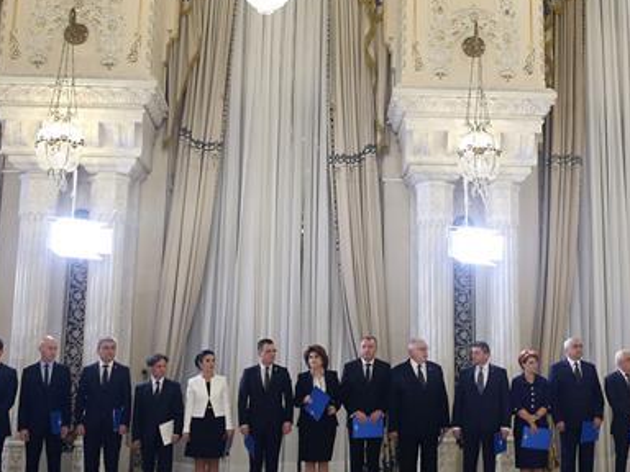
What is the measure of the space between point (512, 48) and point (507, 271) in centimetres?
215

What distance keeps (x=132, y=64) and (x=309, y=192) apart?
2286 mm

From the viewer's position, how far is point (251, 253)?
11.1 m

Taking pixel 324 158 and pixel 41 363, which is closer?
pixel 41 363

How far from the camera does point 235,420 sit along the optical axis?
34.9 ft

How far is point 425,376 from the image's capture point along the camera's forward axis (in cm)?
912

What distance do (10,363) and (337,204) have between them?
136 inches

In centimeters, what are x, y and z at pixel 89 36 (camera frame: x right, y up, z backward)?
(-207, 185, -1031)

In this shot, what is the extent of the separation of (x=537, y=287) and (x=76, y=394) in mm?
4682

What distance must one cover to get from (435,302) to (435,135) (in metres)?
1.57

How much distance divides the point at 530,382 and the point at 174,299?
12.0 feet

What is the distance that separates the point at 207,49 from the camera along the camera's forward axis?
38.1 feet

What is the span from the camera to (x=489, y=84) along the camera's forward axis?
10.2 m

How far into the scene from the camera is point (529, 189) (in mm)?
11469

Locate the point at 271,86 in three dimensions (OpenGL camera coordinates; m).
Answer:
(-0.45, 1.58, -11.61)

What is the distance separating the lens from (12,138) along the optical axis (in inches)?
398

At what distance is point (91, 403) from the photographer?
905cm

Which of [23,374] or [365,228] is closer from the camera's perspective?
[23,374]

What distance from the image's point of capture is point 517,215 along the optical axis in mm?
10234

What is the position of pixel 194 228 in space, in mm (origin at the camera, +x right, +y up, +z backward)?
(-1190, 79, -11119)

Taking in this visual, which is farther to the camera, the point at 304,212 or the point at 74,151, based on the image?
the point at 304,212
